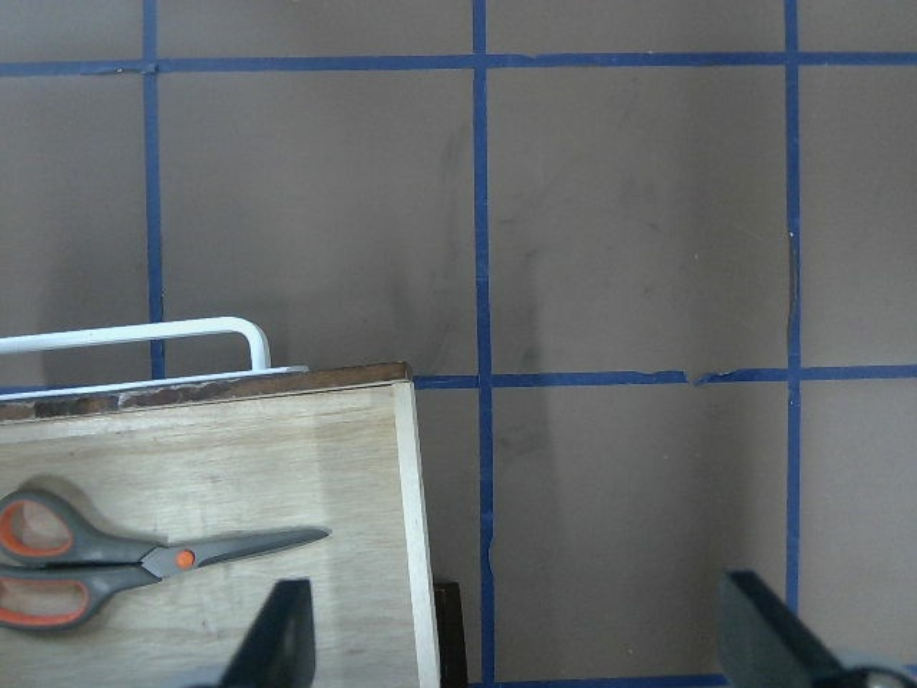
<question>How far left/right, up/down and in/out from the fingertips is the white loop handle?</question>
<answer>Left 5.9 in, then up 2.0 in, then forward 7.9 in</answer>
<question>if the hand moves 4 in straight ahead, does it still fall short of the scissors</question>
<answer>Yes</answer>
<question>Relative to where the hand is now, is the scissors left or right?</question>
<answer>Left</answer>
